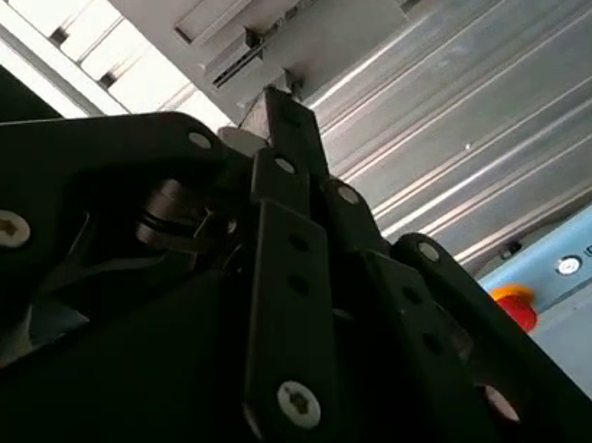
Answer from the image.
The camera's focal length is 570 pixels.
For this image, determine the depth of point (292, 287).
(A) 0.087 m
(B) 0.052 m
(A) 0.087 m
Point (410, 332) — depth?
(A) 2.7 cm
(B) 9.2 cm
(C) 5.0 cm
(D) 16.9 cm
(B) 9.2 cm
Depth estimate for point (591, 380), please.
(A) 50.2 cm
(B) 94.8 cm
(A) 50.2 cm
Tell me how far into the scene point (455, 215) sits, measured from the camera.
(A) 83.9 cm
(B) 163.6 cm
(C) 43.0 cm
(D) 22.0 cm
(C) 43.0 cm
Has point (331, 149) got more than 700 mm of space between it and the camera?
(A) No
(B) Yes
(A) No
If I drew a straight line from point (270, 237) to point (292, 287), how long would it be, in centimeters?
1.1 cm
